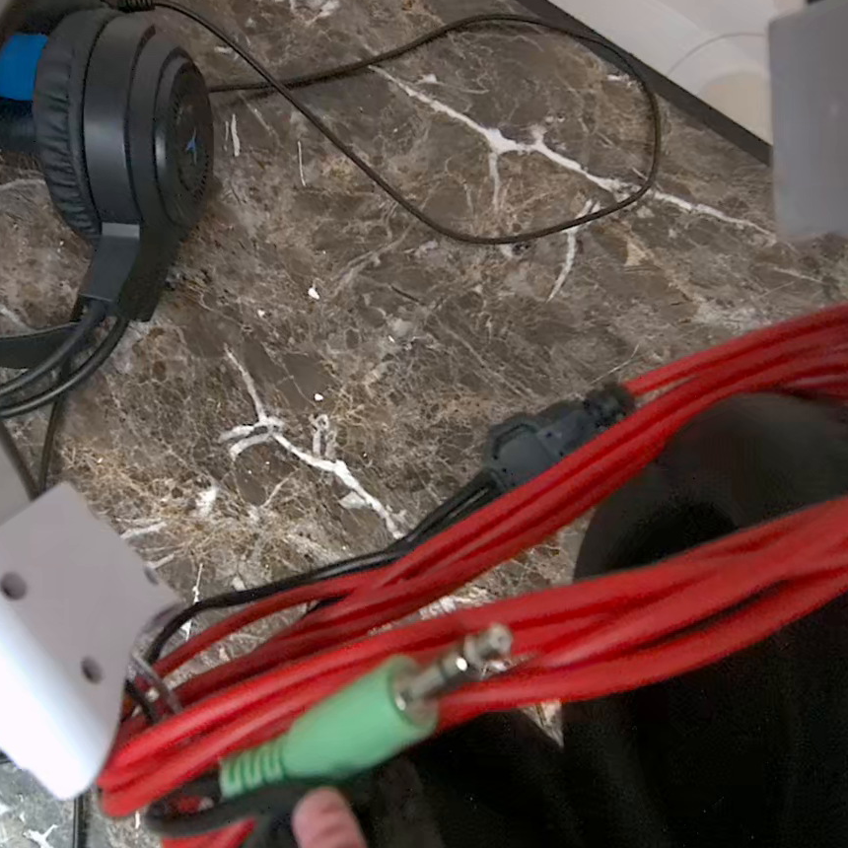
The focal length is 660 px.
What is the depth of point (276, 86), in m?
0.40
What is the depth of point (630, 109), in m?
0.42
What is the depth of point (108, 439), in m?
0.34
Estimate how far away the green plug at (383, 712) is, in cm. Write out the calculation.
Real size ≈ 3.8 cm
Edge pixels: (265, 785), (510, 635)
Size in pixels = √((510 - 265)² + (785 - 635)²) = 287 px
Depth = focal length · real size / size in pixels = 660 · 3.8 / 287 = 8.7 cm
